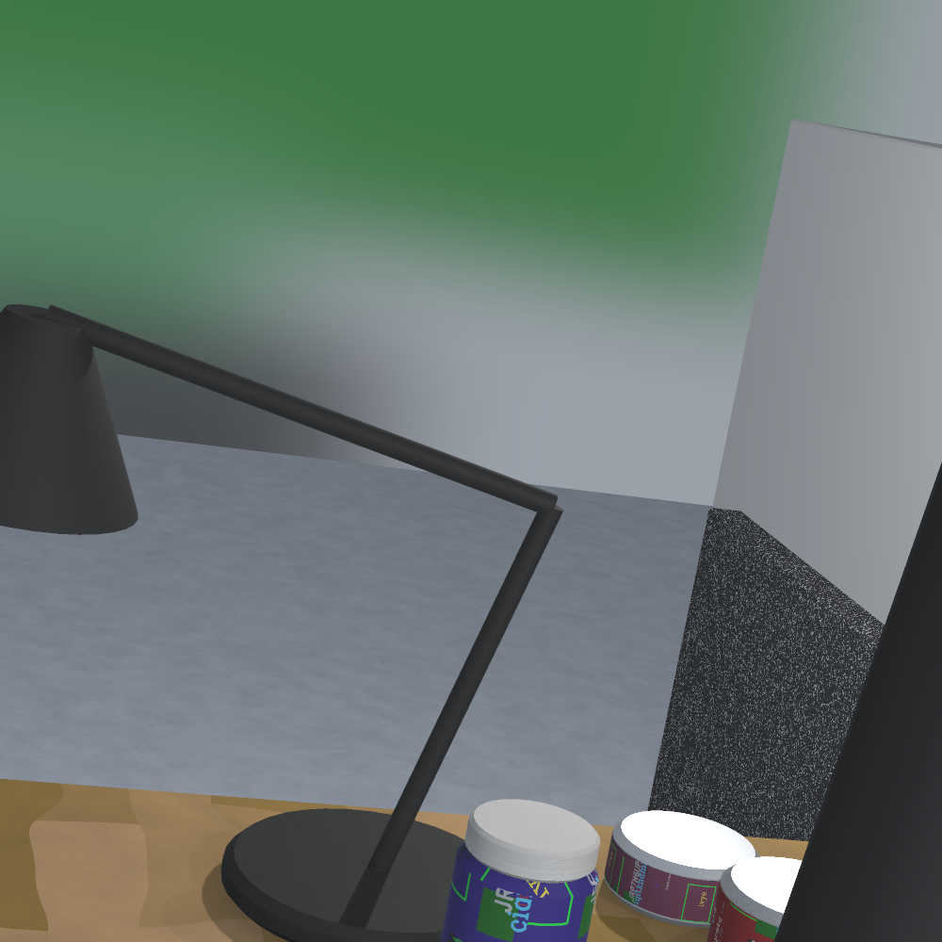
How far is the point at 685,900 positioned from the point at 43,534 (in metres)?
3.396

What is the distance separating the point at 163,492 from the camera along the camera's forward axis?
15.804 feet

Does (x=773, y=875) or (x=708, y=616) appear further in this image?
(x=708, y=616)

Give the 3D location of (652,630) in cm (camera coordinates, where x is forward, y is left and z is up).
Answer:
(436.1, -40.9, -36.0)

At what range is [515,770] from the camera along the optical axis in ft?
11.060

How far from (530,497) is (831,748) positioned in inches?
51.55

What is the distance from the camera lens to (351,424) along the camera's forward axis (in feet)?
3.169

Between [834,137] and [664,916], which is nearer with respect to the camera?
[664,916]

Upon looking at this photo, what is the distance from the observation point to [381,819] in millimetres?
1090

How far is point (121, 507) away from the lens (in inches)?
37.46

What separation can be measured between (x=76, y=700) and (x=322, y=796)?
51.3cm

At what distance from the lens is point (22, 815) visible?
1056 millimetres

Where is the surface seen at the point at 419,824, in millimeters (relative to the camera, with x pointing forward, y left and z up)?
(1091, 29, -200)

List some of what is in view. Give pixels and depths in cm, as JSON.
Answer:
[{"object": "jar", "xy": [523, 875], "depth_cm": 86.2}]

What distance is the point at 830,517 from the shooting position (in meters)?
2.976

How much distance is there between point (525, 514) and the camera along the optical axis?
5.243 meters

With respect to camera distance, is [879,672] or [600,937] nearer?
[879,672]

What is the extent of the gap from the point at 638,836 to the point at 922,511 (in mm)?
1693
